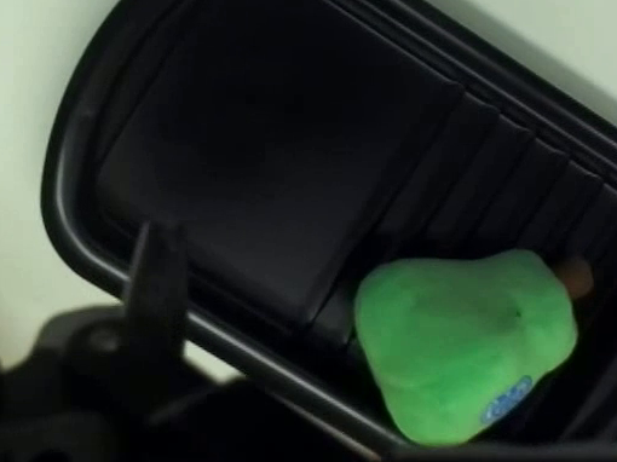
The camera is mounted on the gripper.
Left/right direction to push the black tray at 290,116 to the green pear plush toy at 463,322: right.
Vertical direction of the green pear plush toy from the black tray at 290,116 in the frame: down
